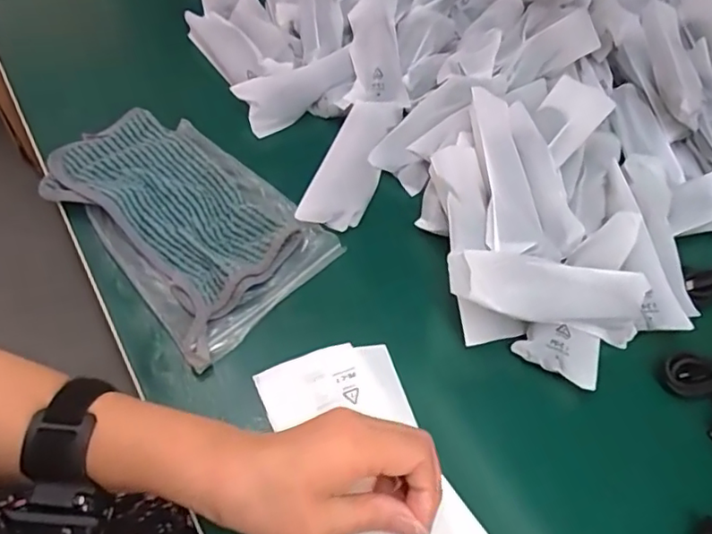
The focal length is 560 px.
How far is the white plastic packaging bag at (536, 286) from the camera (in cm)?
41.2
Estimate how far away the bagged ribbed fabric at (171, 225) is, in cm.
47.0
